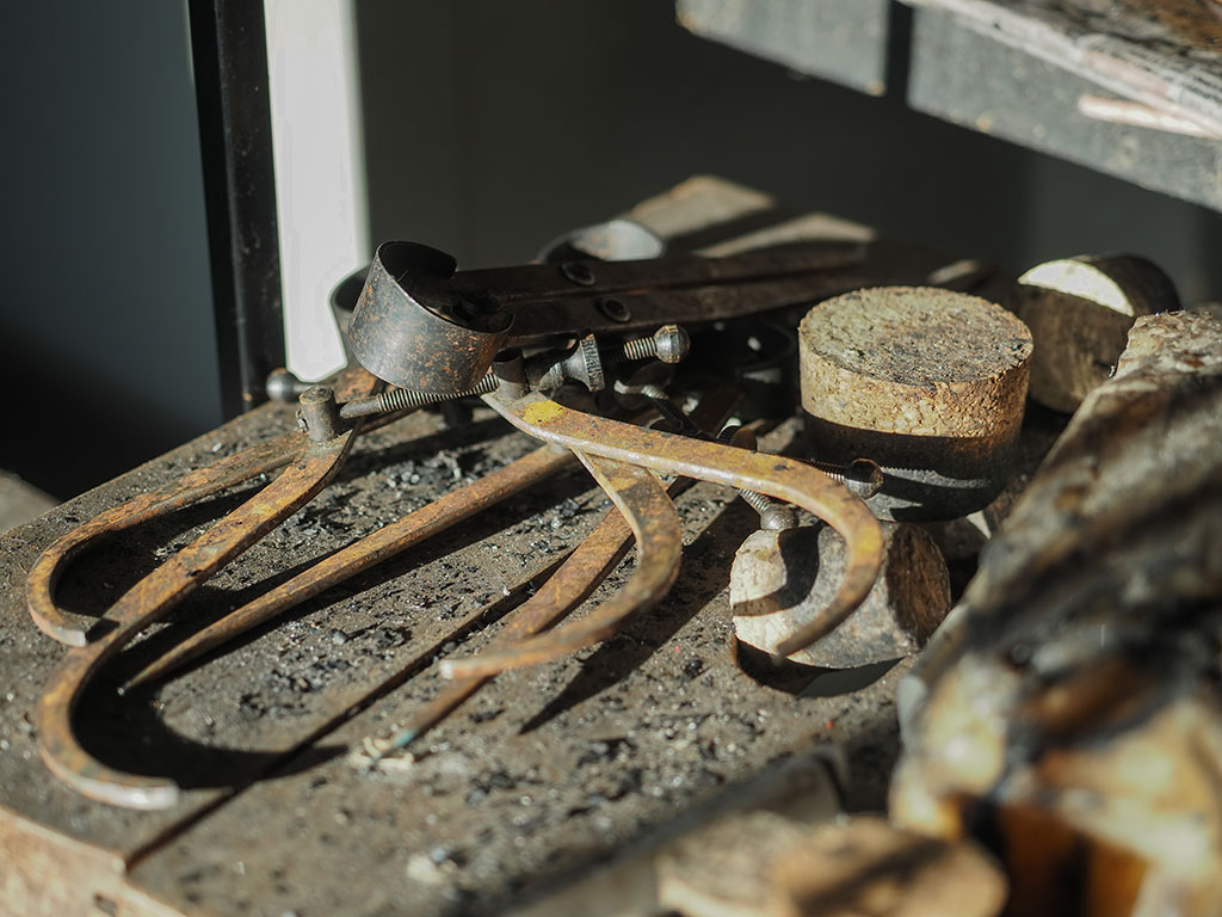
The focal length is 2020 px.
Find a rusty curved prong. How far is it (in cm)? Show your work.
Pixel: (365, 557)
Endpoints: (123, 689), (567, 450)
Size in pixels = sqrt((567 - 123)^2 + (689 - 450)^2) = 504 px
Real size ≈ 11.3 cm
Depth = focal length * real size / size in pixels = 2020 * 11.3 / 504 = 45.3 cm
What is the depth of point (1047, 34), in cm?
52.6
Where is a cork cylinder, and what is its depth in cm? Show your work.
Pixel: (915, 394)
Endpoints: (827, 301), (1004, 485)
Size in pixels = sqrt((1004 - 827)^2 + (485 - 301)^2) = 255 px
Real size ≈ 5.8 cm
Depth = focal length * real size / size in pixels = 2020 * 5.8 / 255 = 45.9 cm
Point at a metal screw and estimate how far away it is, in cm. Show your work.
Pixel: (409, 399)
Endpoints: (340, 411), (498, 385)
Size in pixels = sqrt((498 - 340)^2 + (411 - 385)^2) = 160 px
Real size ≈ 3.7 cm
Depth = focal length * real size / size in pixels = 2020 * 3.7 / 160 = 46.7 cm
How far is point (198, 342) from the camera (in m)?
0.614
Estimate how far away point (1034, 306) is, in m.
0.523
